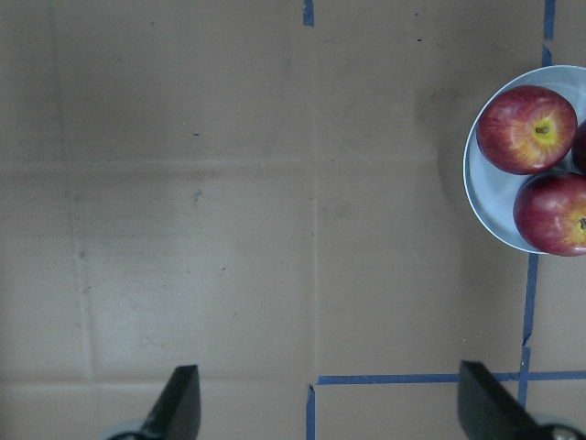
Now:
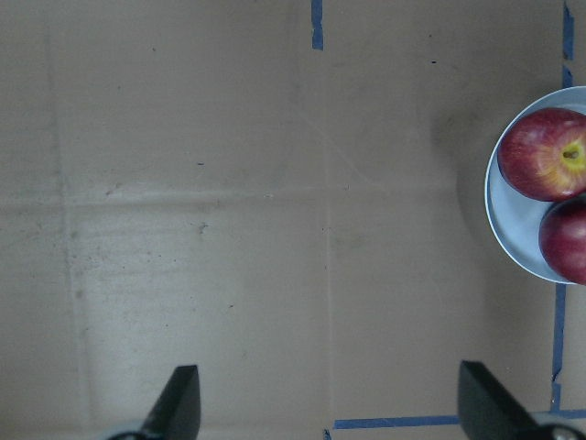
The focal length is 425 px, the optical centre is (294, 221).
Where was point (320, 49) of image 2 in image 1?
[311, 25]
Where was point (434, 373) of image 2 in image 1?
[412, 335]
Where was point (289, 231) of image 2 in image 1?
[279, 199]
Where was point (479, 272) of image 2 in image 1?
[457, 242]
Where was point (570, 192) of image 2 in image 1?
[541, 165]
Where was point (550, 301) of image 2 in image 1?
[523, 269]
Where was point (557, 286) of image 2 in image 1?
[530, 255]
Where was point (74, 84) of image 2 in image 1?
[77, 56]
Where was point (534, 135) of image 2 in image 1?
[508, 111]
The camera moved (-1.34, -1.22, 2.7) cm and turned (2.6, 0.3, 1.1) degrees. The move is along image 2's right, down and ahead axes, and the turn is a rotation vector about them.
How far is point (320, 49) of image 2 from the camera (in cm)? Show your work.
Match in image 1: (311, 25)
Lens distortion: small
With the camera's turn undone = (311, 25) rotated by (-2.6, -0.3, -1.1) degrees = (305, 48)
Disparity in x = 305 - 320 = -15 px
Pixels from centre = 305 - 294 = 11 px
Depth = (focal length · move right - pixels from centre · move ahead) / disparity = (425 · (-1.34) - 11 · 2.7) / (-15) = (-569.5 - 29.7) / (-15) = -599.2 / (-15) = 39.9 cm
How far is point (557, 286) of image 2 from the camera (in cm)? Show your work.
Match in image 1: (530, 255)
Lens distortion: small
With the camera's turn undone = (530, 255) rotated by (-2.6, -0.3, -1.1) degrees = (529, 270)
Disparity in x = 529 - 557 = -28 px
Pixels from centre = 529 - 294 = 235 px
Depth = (focal length · move right - pixels from centre · move ahead) / disparity = (425 · (-1.34) - 235 · 2.7) / (-28) = (-569.5 - 634.5) / (-28) = -1204 / (-28) = 43.0 cm
